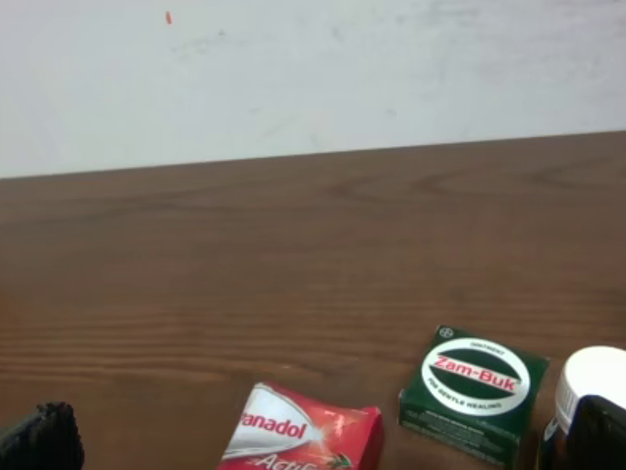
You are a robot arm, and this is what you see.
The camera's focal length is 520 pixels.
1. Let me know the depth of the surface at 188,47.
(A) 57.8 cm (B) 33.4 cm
A
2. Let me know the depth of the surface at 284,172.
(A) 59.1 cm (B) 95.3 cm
A
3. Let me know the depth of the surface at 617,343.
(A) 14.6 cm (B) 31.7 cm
B
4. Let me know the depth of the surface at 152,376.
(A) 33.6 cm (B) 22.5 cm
A
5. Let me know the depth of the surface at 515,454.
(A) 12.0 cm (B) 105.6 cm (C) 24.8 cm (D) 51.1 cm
C
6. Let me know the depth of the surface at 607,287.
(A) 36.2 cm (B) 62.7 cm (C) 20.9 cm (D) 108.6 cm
A
